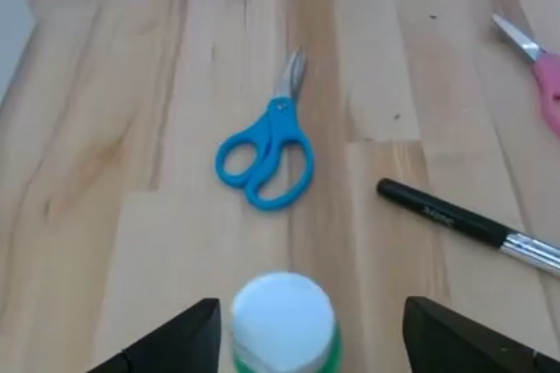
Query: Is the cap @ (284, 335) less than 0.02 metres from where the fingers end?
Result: Yes
